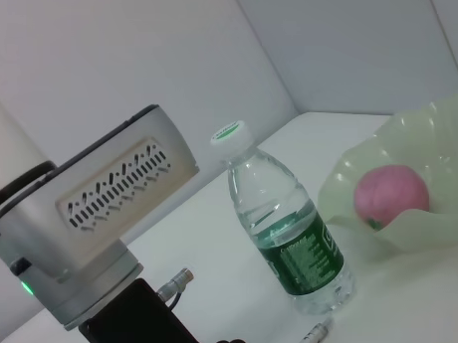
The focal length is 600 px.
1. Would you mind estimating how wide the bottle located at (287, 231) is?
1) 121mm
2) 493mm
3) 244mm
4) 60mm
4
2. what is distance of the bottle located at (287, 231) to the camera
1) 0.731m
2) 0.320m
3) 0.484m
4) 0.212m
3
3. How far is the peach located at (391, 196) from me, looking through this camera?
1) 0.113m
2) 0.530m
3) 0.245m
2
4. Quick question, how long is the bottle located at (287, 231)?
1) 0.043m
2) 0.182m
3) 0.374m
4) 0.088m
2
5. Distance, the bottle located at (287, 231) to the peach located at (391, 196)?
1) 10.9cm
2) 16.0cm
1
